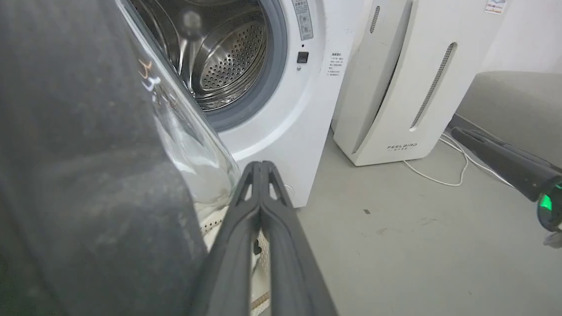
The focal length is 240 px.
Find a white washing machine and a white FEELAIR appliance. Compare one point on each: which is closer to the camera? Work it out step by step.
White washing machine: pixel (293, 110), depth ≈ 56.0 cm
White FEELAIR appliance: pixel (397, 81), depth ≈ 76.0 cm
Comparison: 56.0 < 76.0
Answer: white washing machine
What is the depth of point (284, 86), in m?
0.523
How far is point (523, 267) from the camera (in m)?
0.680
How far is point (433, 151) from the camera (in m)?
1.159
